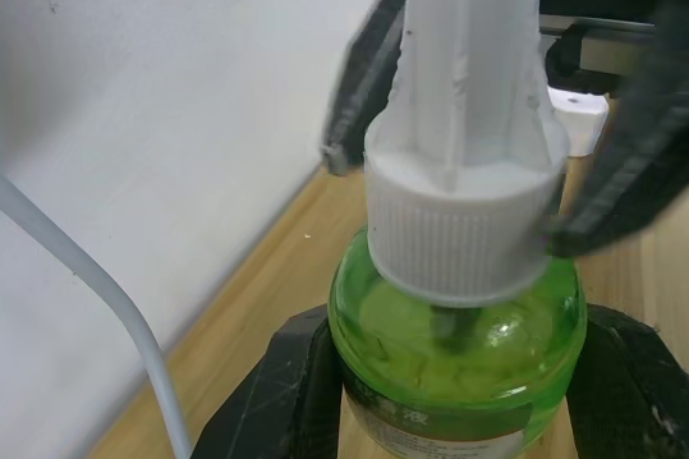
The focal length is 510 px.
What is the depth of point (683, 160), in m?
0.065
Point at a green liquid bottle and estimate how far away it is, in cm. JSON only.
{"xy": [450, 368], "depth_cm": 6.8}
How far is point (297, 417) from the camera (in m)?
0.062
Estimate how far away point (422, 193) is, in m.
0.056
